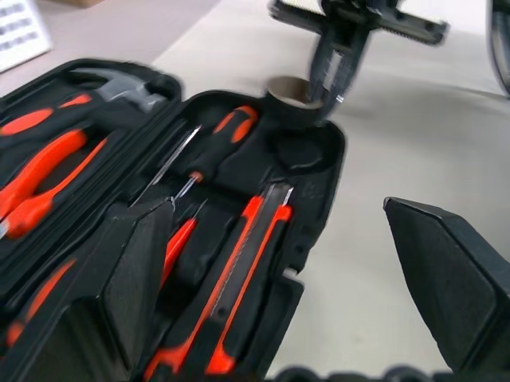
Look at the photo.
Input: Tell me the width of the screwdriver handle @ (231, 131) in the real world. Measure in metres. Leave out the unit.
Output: 0.022
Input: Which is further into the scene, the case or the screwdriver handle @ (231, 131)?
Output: screwdriver handle
